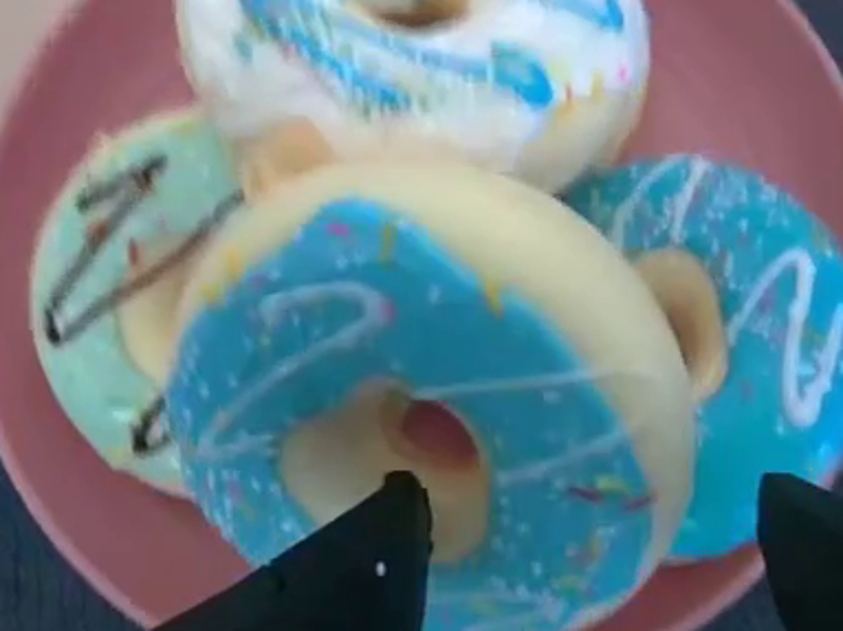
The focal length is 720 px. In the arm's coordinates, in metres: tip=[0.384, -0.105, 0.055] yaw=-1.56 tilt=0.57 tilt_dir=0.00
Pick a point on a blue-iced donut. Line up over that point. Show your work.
Blue-iced donut: at (428, 418)
Spot straight below the gripper: (598, 498)
Error right in the image: about -0.024 m
Error up in the image: about 0.010 m
Image right, in the arm's axes = (cos(yaw), sin(yaw)) = (cos(-1.56), sin(-1.56)) = (0.011, -1.000)
Image up, in the arm's axes = (-sin(yaw), cos(yaw)) = (1.000, 0.011)
Move = error right * image right + error up * image up = -0.024 * (0.011, -1.000) + 0.010 * (1.000, 0.011) = (0.010, 0.024) m
Target = tip + move = (0.384, -0.105) + (0.010, 0.024) = (0.394, -0.081) m
Length of the move = sqrt(0.010^2 + 0.024^2) = 0.026 m
Lined up to begin with (within 0.02 m)? 0.026 >= 0.02, so no
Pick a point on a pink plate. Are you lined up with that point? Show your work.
Pink plate: at (815, 130)
Spot straight below the gripper: (598, 498)
Error right in the image: about 0.056 m
Error up in the image: about 0.085 m
Image right, in the arm's axes = (cos(yaw), sin(yaw)) = (cos(-1.56), sin(-1.56)) = (0.011, -1.000)
Image up, in the arm's axes = (-sin(yaw), cos(yaw)) = (1.000, 0.011)
Move = error right * image right + error up * image up = 0.056 * (0.011, -1.000) + 0.085 * (1.000, 0.011) = (0.086, -0.055) m
Target = tip + move = (0.384, -0.105) + (0.086, -0.055) = (0.470, -0.160) m
Length of the move = sqrt(0.086^2 + (-0.055)^2) = 0.102 m
Lined up (within 0.02 m)? 0.102 >= 0.02, so no
